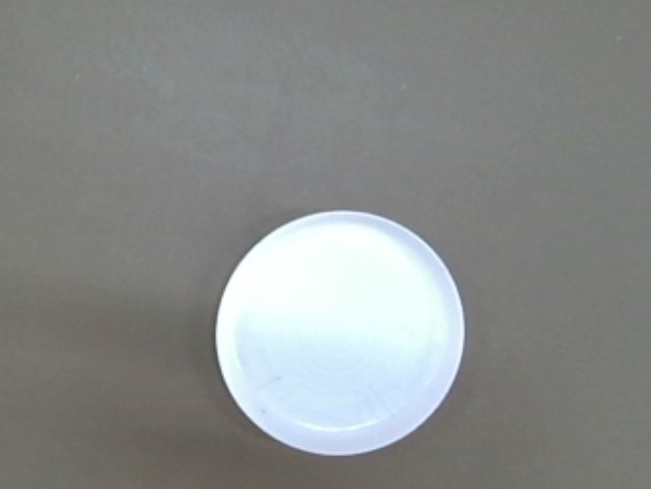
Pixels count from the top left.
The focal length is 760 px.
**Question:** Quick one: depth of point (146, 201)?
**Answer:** Depth: 56.2 cm.

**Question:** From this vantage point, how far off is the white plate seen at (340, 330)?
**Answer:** 57.9 cm, roughly.

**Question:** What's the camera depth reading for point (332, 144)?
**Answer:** 57.5 cm or so.

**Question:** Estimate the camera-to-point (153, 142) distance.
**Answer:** Depth: 56.0 cm.

